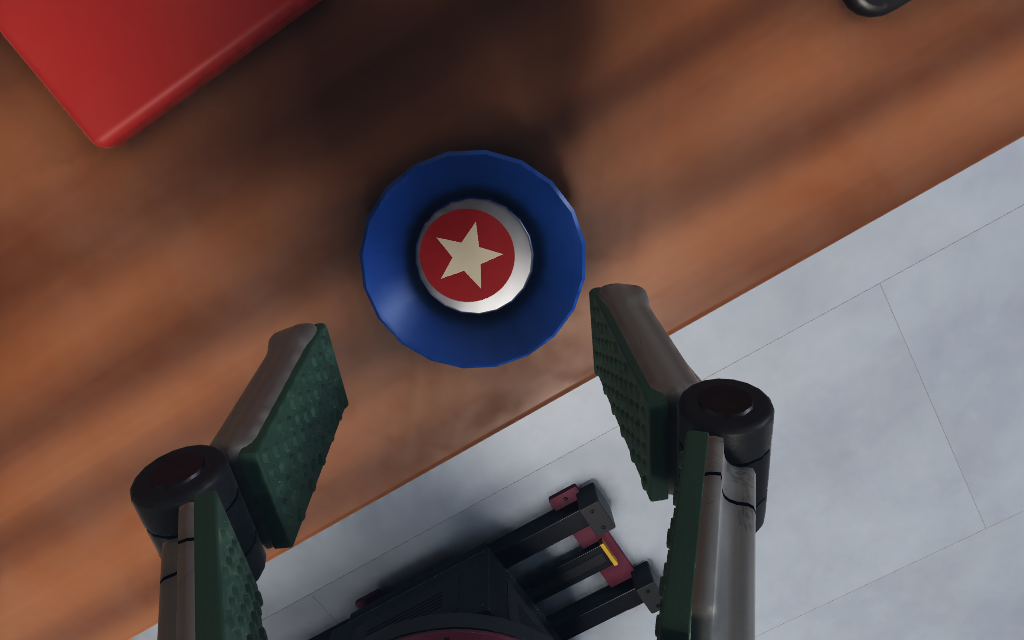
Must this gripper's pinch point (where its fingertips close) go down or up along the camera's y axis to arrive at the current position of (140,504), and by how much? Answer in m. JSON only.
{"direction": "down", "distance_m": 0.019}

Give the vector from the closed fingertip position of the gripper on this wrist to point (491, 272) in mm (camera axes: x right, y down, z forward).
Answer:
(4, -28, 72)

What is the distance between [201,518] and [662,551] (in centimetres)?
130.1

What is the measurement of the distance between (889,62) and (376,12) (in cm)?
17.3

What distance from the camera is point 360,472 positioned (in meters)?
0.27

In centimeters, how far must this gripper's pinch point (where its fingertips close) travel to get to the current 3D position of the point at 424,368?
10.1

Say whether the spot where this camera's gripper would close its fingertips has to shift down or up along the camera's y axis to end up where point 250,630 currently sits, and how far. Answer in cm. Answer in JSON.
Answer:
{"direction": "down", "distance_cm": 3.7}

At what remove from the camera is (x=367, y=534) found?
1.25 metres

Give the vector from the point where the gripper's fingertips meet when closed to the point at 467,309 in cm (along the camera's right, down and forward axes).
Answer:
(-0.4, -1.5, 7.6)

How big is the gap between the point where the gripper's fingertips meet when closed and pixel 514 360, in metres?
0.07

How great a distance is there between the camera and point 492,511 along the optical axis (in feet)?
4.06

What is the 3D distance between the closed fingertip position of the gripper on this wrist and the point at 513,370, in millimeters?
101

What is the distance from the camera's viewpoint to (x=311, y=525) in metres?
0.28

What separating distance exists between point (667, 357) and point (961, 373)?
1.30 metres

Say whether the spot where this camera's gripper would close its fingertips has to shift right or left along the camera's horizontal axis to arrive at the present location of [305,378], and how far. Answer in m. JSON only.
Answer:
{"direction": "left", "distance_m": 0.033}

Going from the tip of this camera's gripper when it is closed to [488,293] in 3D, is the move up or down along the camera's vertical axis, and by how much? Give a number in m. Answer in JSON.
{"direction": "up", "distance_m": 0.021}

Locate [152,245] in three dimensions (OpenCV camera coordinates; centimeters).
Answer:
(-12.9, -2.7, 23.5)

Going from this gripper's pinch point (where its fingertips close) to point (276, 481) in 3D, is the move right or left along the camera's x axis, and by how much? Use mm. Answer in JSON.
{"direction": "left", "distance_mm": 33}

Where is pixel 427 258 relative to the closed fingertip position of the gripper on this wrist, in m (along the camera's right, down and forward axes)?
(-0.018, -0.033, 0.070)

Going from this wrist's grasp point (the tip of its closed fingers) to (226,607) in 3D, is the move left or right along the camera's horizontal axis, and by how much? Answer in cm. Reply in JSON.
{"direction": "left", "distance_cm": 2.8}
